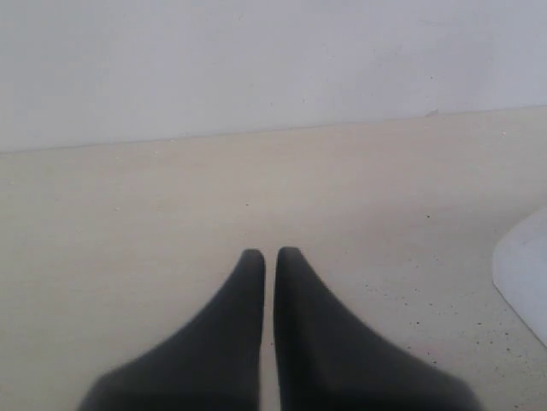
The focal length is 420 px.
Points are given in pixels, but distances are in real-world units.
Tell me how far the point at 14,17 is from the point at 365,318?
59.9 cm

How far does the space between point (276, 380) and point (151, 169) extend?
0.400m

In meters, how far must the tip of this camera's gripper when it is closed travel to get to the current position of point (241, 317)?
0.042

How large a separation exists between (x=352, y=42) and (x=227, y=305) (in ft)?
2.100

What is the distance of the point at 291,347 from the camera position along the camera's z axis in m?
0.082

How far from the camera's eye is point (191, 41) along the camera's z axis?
63.0 centimetres

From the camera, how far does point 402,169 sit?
0.587 metres

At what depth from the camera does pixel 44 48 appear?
2.014 ft

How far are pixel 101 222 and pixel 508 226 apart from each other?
18.40 inches

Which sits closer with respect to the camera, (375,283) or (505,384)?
(505,384)

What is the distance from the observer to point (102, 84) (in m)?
0.652

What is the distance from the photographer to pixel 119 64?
2.094ft

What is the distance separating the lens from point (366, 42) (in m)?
0.661

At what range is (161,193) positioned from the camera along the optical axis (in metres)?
0.566

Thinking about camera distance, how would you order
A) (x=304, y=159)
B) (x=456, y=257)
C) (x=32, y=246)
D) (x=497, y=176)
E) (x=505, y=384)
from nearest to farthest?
(x=505, y=384) < (x=456, y=257) < (x=32, y=246) < (x=497, y=176) < (x=304, y=159)

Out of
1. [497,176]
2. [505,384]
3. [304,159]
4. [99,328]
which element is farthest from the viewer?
[304,159]

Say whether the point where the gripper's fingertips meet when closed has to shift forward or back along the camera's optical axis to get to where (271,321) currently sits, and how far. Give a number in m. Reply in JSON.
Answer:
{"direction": "forward", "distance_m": 0.242}

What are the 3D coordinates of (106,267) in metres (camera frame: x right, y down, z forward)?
(-0.172, 0.084, 0.441)

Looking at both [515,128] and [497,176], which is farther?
[515,128]

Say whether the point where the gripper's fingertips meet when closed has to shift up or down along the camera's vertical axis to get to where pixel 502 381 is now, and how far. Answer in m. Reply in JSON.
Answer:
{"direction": "down", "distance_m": 0.108}

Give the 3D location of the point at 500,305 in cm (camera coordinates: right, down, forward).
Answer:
(19.7, 10.2, 36.6)

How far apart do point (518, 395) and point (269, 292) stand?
0.269 m

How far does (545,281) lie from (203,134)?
0.539 m

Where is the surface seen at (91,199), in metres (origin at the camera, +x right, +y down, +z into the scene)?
(-0.238, 0.018, 0.561)

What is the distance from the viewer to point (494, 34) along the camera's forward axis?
0.677 m

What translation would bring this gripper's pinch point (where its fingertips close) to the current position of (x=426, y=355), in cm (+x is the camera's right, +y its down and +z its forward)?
(11.8, 9.8, 20.7)
